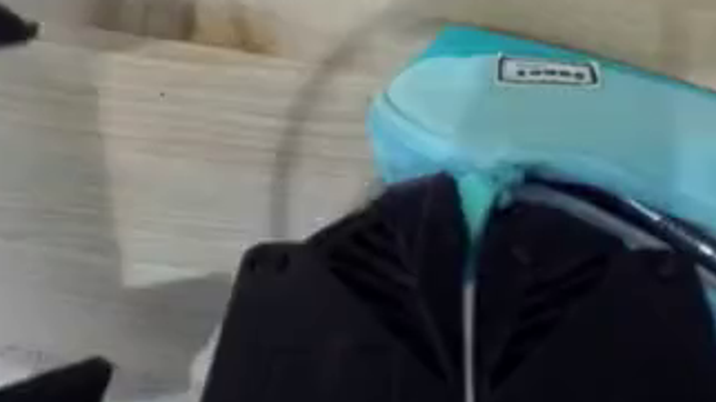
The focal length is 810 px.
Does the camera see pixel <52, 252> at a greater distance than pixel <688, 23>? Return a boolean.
True
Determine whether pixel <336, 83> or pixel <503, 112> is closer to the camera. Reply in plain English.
From the camera's viewpoint, the closer of pixel <336, 83> and pixel <503, 112> is pixel <503, 112>.
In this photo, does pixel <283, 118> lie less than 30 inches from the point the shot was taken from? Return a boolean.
True
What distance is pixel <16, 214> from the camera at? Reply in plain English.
From the viewpoint of this photo, pixel <16, 214> is 14.0 inches away.
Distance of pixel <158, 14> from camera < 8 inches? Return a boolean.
False
